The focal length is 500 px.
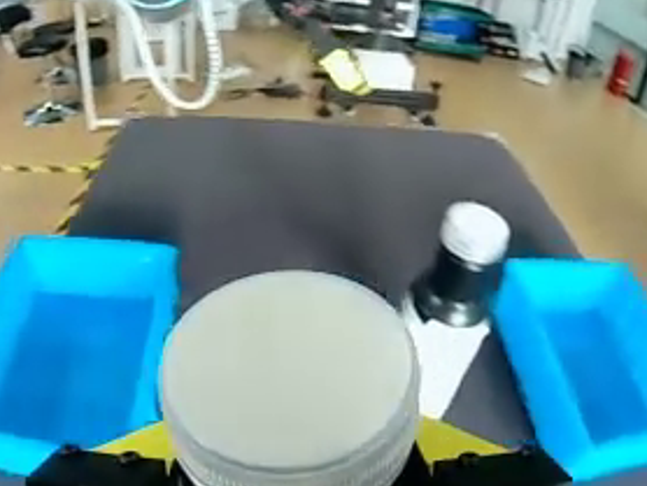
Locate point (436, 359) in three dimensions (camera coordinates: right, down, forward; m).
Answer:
(0.083, 0.086, 0.351)

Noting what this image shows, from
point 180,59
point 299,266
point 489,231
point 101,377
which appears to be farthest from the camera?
point 180,59

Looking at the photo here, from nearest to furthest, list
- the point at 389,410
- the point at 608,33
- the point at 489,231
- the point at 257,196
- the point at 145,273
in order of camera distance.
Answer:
the point at 389,410 < the point at 489,231 < the point at 145,273 < the point at 257,196 < the point at 608,33

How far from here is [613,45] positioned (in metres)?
4.09

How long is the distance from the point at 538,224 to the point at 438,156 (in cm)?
20.5

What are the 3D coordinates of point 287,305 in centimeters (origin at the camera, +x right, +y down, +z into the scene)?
(-0.6, 1.1, 8.3)

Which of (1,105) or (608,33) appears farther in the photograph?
(608,33)

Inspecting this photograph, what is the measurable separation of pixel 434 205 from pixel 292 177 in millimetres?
203

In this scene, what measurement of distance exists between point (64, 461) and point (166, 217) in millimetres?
537

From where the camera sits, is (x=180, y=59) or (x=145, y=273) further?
(x=180, y=59)

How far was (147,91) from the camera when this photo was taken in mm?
2657

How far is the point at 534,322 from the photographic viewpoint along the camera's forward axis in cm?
43.6

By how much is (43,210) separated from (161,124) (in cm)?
128.4

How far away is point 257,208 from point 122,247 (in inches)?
8.72

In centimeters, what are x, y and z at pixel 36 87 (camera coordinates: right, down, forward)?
(-180.0, -97.6, 260.0)

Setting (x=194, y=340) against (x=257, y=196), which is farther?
(x=257, y=196)

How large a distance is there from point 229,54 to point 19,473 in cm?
337.8

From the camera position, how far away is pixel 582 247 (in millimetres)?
1940

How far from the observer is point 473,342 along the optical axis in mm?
346

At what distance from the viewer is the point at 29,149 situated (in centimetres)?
205.6

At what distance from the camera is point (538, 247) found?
63.1 cm

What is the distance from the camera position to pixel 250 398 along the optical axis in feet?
0.23

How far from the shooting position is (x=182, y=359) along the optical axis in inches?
2.99
